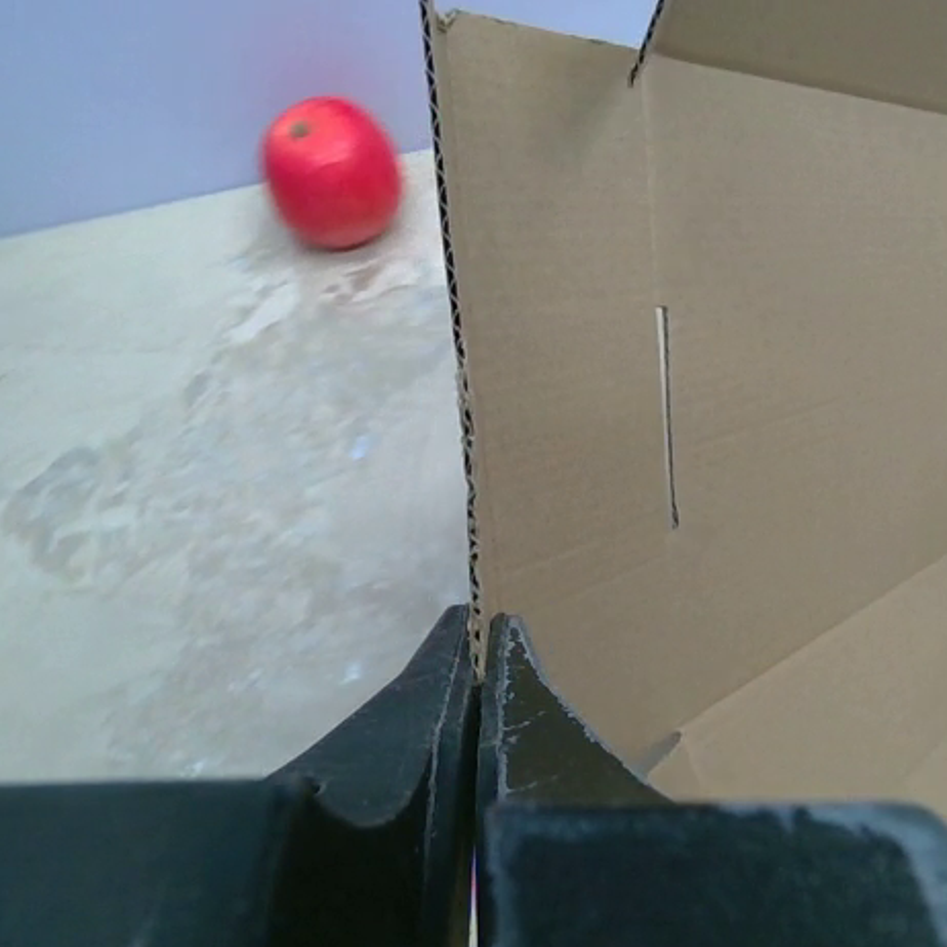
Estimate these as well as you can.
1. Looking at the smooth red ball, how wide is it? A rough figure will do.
7cm.
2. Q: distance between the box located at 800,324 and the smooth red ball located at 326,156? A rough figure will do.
29cm.
